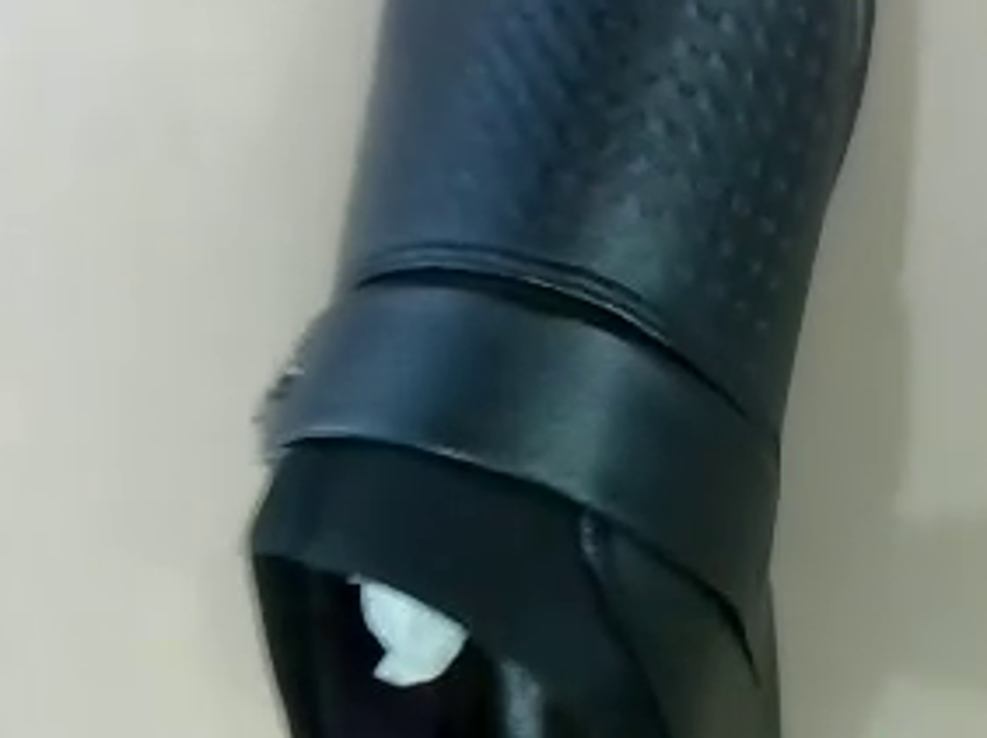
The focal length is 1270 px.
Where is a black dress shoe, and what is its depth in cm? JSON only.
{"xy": [537, 393], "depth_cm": 15.8}
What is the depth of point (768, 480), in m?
0.180
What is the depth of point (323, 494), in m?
0.161
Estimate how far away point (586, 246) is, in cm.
16.3
